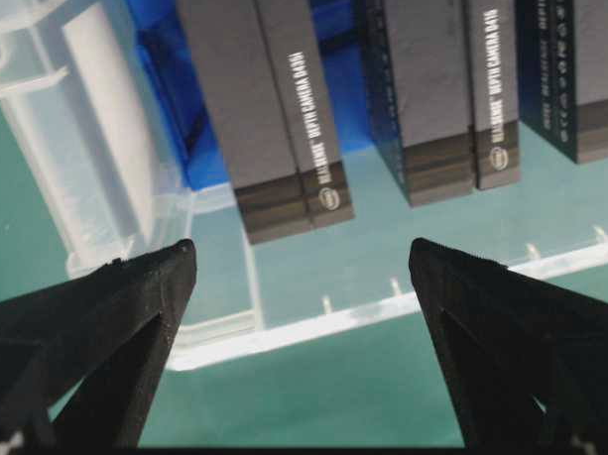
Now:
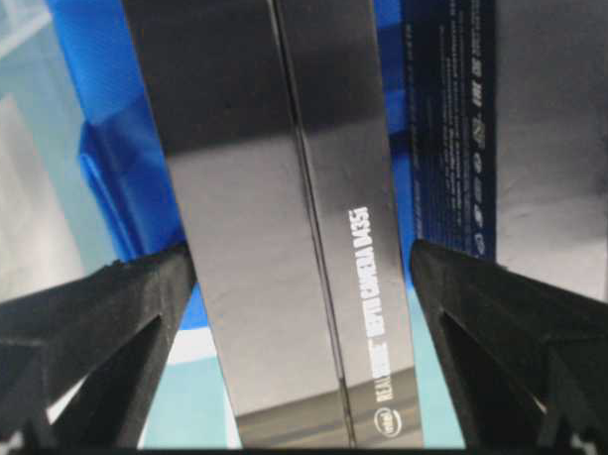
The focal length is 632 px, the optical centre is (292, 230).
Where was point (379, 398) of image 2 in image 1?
[321, 181]
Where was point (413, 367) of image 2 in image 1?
[341, 161]
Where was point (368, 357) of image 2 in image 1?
[311, 152]
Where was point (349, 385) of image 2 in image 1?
[301, 171]
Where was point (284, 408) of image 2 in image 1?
[264, 190]
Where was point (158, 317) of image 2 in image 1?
on the gripper
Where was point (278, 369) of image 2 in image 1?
[258, 162]
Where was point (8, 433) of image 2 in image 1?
on the gripper
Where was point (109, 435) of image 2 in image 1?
on the gripper
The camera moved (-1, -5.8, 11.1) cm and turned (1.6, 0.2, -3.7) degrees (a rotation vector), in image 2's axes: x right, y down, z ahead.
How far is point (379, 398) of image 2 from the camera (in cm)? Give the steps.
In image 1: (321, 181)
Lens distortion: small
With the camera's turn undone = (321, 181) rotated by (-1.6, -0.2, 3.7) degrees = (321, 201)
Disparity in y = 201 - 398 = -197 px
Pixels from centre = 201 - 230 = -29 px
Depth = (focal length · move down - pixels from centre · move ahead) / disparity = (632 · (-5.8) - (-29) · 11.1) / (-197) = (-3665.6 - (-321.9)) / (-197) = -3343.7 / (-197) = 17.0 cm
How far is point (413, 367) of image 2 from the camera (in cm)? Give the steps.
In image 1: (341, 161)
Lens distortion: small
With the camera's turn undone = (341, 161) rotated by (-1.6, -0.2, 3.7) degrees = (342, 182)
Disparity in y = 182 - 367 = -185 px
Pixels from centre = 182 - 230 = -48 px
Depth = (focal length · move down - pixels from centre · move ahead) / disparity = (632 · (-5.8) - (-48) · 11.1) / (-185) = (-3665.6 - (-532.8)) / (-185) = -3132.8 / (-185) = 16.9 cm
